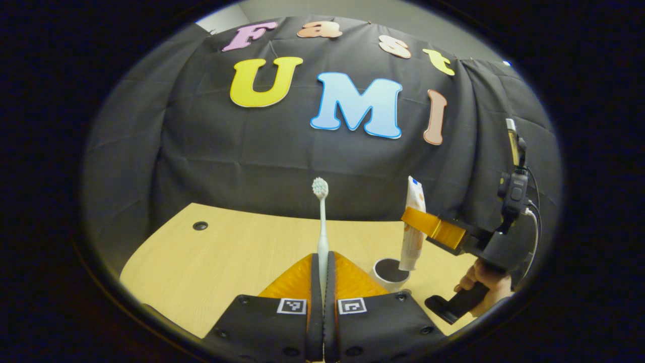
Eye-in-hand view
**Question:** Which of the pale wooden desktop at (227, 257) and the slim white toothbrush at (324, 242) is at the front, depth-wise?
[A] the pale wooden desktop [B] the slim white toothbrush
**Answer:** B

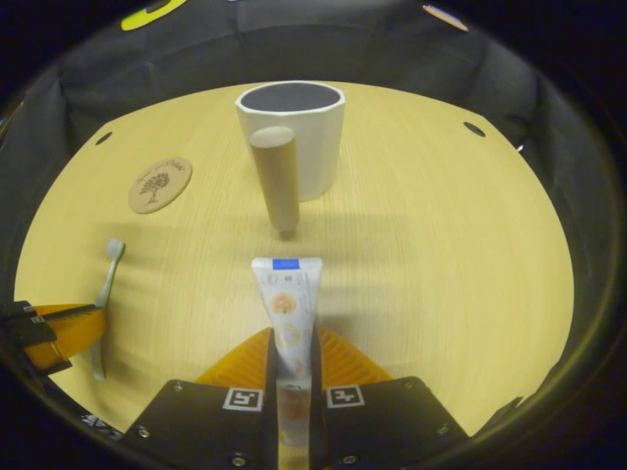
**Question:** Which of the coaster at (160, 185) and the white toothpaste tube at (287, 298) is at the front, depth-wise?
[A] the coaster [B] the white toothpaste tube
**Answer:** B

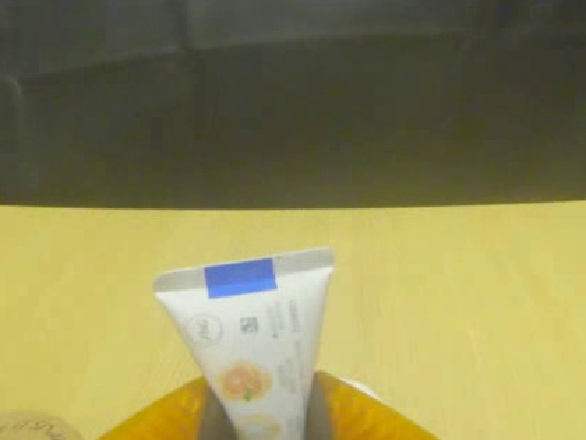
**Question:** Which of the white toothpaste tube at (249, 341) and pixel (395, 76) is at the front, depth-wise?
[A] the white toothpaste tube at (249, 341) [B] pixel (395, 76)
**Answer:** A

